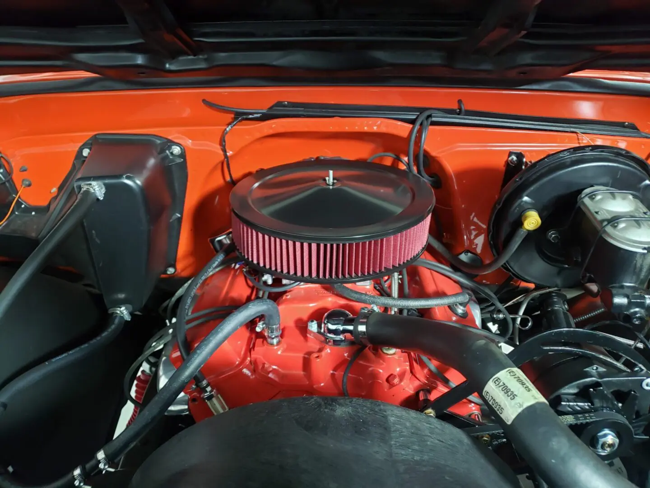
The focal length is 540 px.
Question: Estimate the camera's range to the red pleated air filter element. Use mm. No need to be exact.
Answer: 922

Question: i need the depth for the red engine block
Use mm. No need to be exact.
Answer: 988

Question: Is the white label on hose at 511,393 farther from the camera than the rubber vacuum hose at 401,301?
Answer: no

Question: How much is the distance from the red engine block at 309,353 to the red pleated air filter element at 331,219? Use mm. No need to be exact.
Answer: 255

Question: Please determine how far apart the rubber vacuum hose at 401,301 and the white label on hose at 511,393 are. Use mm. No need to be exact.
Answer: 312

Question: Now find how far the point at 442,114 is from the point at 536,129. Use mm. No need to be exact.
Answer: 202

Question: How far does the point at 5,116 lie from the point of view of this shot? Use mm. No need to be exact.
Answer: 1166

